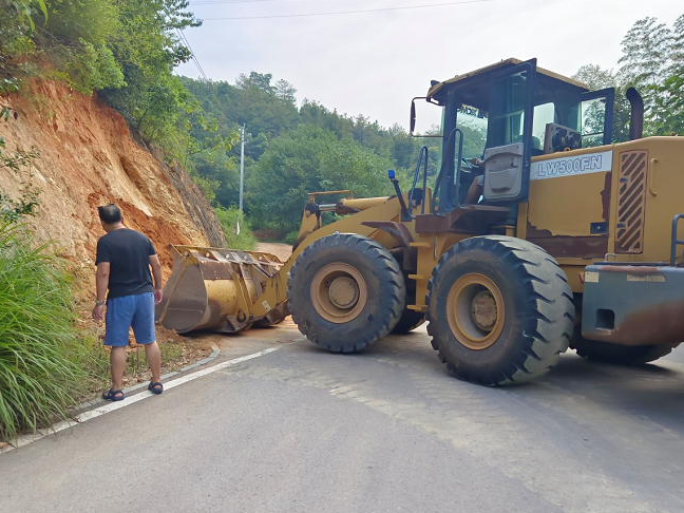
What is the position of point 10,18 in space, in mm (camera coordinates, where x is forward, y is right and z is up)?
(6625, -3898, 2795)

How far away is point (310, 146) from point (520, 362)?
3618cm

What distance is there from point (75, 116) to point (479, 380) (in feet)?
28.3

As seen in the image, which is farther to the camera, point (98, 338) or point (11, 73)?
point (11, 73)

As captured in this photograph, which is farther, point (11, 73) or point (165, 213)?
point (165, 213)

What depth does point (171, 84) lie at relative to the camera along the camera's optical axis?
12692 mm

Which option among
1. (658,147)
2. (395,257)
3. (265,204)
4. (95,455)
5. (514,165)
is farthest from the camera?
(265,204)

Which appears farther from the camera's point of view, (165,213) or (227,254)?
(165,213)

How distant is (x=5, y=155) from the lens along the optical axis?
305 inches

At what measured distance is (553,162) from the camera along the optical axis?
5.94 m

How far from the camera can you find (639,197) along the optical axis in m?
5.16

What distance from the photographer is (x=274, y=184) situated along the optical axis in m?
40.3

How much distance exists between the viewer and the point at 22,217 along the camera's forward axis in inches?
237

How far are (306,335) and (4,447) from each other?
4.09m

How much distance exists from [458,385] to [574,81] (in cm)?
399

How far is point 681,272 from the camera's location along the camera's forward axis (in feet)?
14.4

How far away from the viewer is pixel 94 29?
964 centimetres

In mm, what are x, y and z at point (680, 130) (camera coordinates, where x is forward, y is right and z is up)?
(10975, 6684, 2491)

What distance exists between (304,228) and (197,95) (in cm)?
6785

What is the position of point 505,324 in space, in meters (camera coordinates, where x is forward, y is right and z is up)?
(5.27, 1.55, -0.65)

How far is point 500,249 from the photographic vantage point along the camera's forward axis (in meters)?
5.41

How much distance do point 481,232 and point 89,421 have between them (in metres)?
4.71

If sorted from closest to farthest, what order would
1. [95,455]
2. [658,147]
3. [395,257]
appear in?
[95,455] < [658,147] < [395,257]
